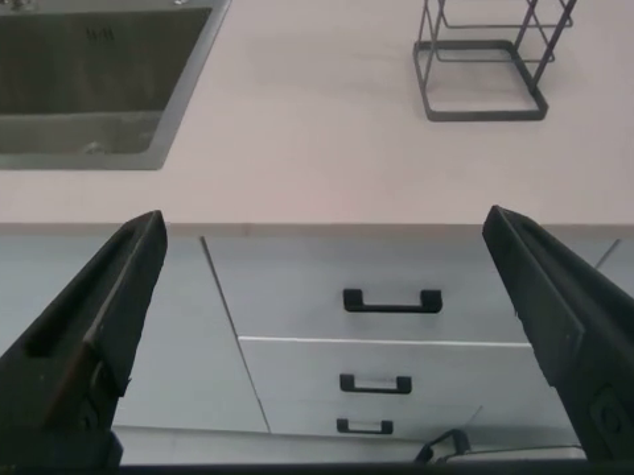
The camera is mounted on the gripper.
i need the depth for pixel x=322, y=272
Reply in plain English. The depth of pixel x=322, y=272 is 17.1 in.
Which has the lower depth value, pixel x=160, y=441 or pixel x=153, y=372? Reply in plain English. Between pixel x=160, y=441 and pixel x=153, y=372, the lens is nearest to pixel x=153, y=372.
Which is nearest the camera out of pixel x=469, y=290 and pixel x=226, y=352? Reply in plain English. Measured from the camera, the closer of pixel x=469, y=290 and pixel x=226, y=352 is pixel x=469, y=290.
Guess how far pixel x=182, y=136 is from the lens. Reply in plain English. Pixel x=182, y=136 is at a depth of 16.9 in.
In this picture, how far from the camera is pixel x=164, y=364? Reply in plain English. The camera depth at pixel x=164, y=364 is 24.1 in.
